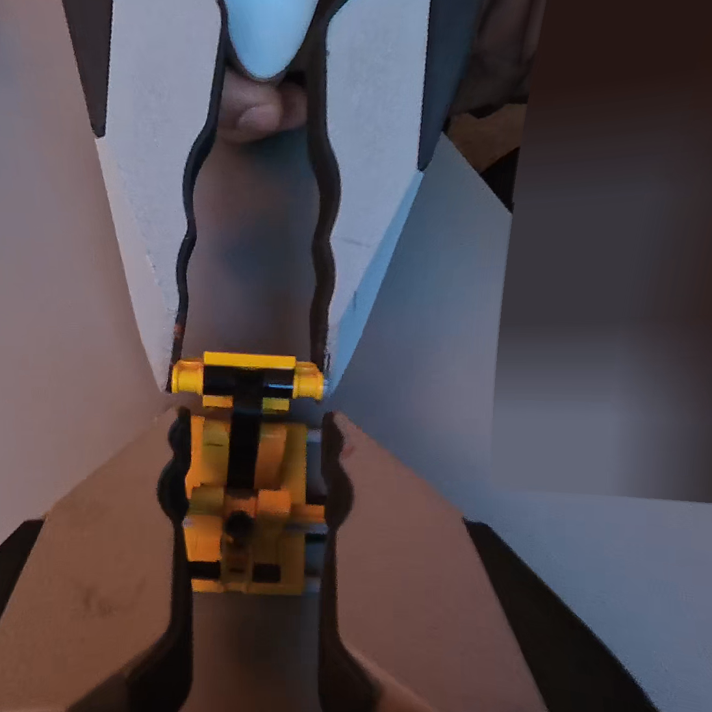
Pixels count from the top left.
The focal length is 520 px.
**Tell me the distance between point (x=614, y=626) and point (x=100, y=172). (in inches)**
That's roughly 9.8 in.

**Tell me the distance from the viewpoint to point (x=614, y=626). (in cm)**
I'd say 16.6 cm.

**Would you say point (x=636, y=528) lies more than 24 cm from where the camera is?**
No

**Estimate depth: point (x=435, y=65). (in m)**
0.150 m from the camera.

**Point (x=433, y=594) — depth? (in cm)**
7.7 cm or so.

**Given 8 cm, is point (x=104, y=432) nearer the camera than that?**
No

